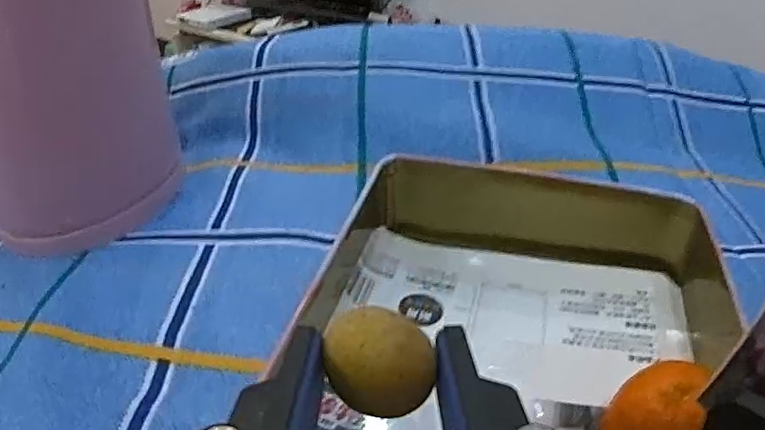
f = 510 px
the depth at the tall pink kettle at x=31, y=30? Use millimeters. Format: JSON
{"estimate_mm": 191}
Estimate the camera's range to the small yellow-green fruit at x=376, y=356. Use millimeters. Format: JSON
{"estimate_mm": 106}
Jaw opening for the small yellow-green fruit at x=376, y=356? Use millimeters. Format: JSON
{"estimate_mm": 24}
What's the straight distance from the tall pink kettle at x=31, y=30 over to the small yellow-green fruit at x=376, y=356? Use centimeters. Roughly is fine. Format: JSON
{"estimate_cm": 22}
